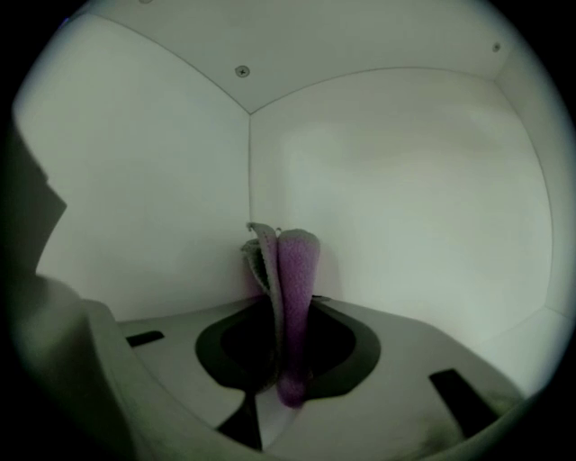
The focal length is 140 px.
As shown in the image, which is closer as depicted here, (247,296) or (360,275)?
(360,275)

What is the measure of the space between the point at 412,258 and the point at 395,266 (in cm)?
1.6

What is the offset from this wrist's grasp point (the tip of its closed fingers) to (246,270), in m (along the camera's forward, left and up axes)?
(0.032, 0.039, 0.008)

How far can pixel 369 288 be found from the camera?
101 millimetres

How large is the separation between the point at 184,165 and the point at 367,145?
15.5 centimetres

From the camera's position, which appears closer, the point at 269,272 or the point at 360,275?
the point at 269,272

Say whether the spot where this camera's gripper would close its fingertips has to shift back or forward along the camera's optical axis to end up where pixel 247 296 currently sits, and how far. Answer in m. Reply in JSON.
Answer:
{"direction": "forward", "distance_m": 0.025}

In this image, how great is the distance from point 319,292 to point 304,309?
0.040 m

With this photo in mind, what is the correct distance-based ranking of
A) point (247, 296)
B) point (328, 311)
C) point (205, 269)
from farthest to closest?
point (247, 296) → point (205, 269) → point (328, 311)

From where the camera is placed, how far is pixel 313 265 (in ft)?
0.311

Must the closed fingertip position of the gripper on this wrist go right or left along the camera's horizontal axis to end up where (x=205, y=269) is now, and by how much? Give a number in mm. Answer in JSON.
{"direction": "left", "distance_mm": 58}

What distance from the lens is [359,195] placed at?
10.6cm

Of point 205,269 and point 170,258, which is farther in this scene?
point 205,269

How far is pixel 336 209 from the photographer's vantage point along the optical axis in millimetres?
115

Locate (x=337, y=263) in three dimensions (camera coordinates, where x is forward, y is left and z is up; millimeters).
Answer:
(114, -42, -30)

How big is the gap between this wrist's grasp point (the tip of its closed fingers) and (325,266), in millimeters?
46

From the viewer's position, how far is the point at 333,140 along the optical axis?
0.113m

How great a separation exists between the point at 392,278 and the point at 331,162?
0.378 feet

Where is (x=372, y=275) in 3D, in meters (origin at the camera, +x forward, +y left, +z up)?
(0.100, -0.070, -0.040)

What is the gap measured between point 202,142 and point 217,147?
18mm

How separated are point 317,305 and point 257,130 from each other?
0.664 feet

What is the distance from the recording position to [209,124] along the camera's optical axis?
0.103 m

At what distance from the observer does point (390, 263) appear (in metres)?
0.095

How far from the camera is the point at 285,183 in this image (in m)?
0.136

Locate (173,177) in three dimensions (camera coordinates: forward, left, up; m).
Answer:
(0.076, 0.083, 0.037)

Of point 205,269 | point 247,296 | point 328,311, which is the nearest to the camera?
point 328,311

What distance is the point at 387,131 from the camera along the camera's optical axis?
0.300 ft
